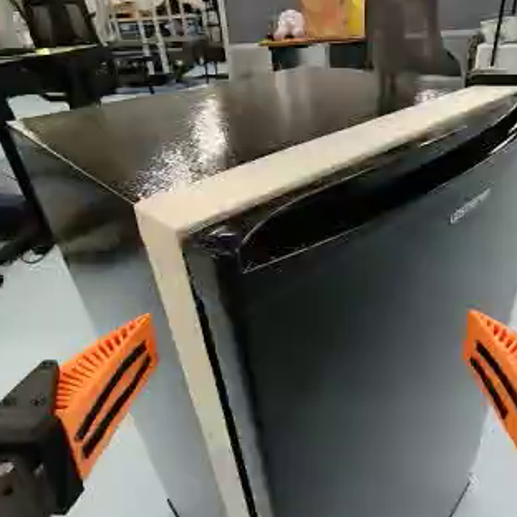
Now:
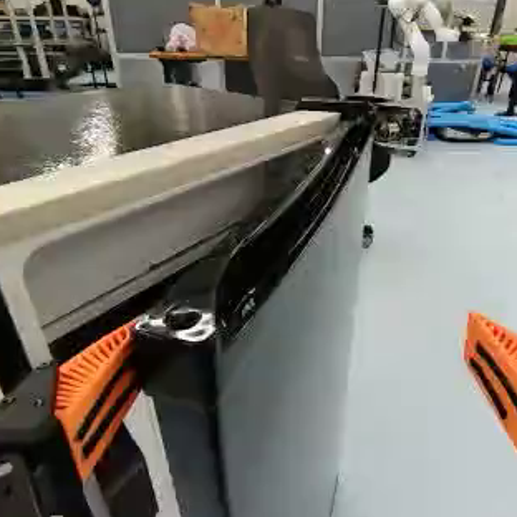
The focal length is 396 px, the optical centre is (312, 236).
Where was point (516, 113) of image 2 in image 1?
out of view
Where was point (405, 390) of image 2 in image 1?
out of view
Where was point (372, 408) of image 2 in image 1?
hidden
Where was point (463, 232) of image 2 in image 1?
out of view
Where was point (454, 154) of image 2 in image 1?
out of view
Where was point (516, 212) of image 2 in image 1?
out of view
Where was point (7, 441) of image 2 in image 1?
on the gripper
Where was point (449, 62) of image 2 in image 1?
out of view
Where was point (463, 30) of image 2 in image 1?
out of view
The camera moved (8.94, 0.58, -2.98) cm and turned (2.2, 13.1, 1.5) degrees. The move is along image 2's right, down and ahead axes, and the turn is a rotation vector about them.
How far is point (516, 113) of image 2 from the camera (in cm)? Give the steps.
Match in image 1: out of view, so can't triangulate
Depth ~ 426.1 cm
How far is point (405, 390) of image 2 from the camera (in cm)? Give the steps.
Match in image 1: out of view, so can't triangulate
Depth ~ 111.0 cm
